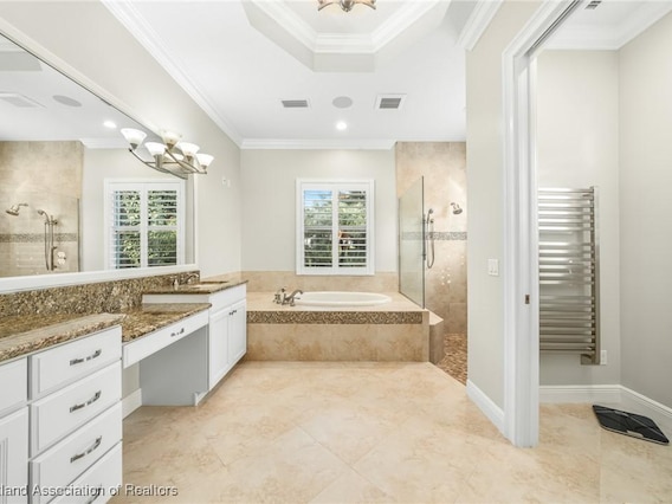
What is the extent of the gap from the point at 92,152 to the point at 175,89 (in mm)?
1295

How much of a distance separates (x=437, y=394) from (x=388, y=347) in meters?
0.83

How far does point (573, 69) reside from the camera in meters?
2.42

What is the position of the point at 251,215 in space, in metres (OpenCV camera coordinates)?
(-1.32, -0.56, 4.83)

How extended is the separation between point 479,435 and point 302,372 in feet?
5.41

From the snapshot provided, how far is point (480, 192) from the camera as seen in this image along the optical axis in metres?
2.22

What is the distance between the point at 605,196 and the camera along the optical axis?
2.40m

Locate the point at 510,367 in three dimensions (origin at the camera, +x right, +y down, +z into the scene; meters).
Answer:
(1.07, 0.70, 1.87)

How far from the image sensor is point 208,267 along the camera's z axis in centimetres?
365

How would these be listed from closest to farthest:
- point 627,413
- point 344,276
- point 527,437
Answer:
point 527,437 < point 627,413 < point 344,276

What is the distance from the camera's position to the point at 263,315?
133 inches

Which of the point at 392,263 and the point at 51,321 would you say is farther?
the point at 392,263

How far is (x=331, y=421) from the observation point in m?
2.14

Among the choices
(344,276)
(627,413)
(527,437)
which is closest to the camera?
(527,437)

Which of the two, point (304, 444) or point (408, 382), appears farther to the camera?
point (408, 382)

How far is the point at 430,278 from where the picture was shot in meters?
4.64

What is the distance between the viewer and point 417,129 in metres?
4.30

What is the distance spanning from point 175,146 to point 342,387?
2.62m

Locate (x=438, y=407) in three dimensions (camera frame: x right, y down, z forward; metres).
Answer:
(0.77, 1.17, 2.31)

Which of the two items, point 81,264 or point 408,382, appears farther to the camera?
point 408,382

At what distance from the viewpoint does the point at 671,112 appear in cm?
206

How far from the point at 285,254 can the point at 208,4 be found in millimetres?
3231

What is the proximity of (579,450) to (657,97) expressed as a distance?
2.43 metres
